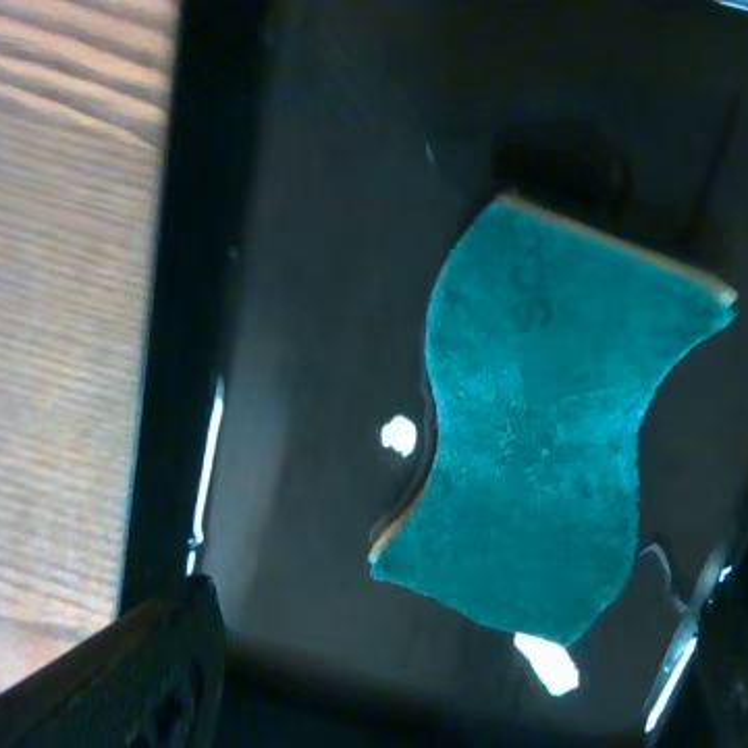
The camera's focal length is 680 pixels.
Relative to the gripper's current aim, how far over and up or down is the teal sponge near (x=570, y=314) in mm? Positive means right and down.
(28, -10)

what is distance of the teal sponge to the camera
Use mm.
173

